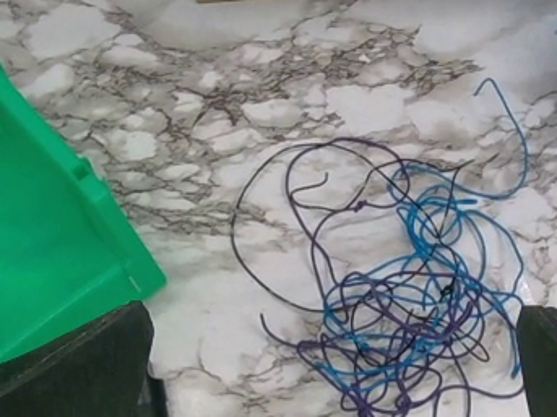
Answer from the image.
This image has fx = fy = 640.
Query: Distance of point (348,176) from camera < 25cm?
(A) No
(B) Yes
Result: (A) No
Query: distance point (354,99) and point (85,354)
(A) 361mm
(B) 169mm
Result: (A) 361mm
